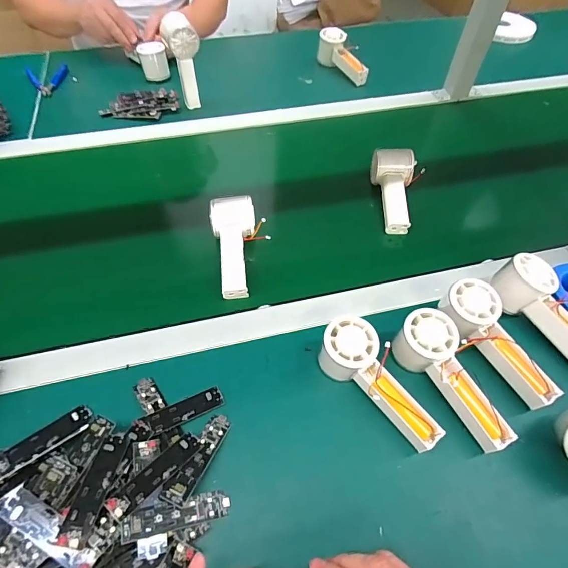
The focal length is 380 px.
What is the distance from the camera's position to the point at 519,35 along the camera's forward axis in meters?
1.00

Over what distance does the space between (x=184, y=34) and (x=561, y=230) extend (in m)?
0.84

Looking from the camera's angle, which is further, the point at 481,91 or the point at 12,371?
the point at 481,91

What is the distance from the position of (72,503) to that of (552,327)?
526mm

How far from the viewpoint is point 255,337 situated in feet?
1.51

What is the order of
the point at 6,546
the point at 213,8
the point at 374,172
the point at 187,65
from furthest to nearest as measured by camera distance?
1. the point at 213,8
2. the point at 187,65
3. the point at 374,172
4. the point at 6,546

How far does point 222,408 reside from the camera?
1.322 feet

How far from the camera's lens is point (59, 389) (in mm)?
415

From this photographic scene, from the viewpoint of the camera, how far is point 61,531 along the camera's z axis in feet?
0.98

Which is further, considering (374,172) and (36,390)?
(374,172)

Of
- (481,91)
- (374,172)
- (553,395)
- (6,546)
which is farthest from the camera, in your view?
(481,91)

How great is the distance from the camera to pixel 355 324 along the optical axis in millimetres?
404

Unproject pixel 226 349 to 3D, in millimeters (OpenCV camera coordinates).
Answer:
(-69, 78, 449)

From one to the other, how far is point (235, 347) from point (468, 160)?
71.9 centimetres

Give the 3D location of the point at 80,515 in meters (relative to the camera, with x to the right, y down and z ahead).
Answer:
(-0.166, 0.188, 0.306)

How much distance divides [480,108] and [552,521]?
750 millimetres

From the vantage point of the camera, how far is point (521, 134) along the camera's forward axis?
770 millimetres

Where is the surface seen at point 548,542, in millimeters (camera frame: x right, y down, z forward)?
(245, 239, 348)

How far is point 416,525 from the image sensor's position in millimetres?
353

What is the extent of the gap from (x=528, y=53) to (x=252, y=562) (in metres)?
2.08

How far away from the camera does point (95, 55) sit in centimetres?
89.5

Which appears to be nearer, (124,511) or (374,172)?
(124,511)

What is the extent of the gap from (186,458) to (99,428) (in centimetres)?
8.7
